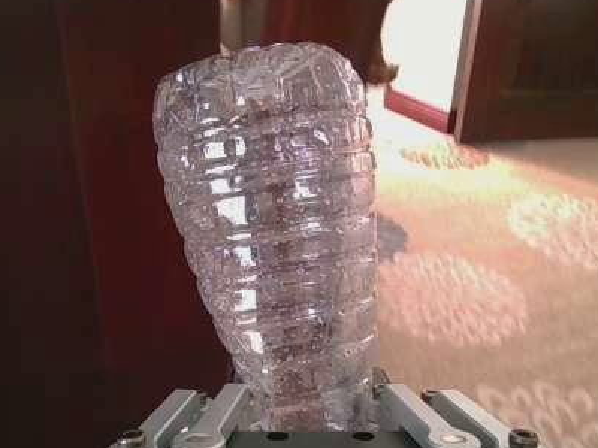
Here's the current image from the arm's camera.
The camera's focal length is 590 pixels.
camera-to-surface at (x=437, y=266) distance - 1.27 meters
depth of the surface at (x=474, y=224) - 1.46 meters
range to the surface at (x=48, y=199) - 0.70 meters
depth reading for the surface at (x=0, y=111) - 0.64 meters
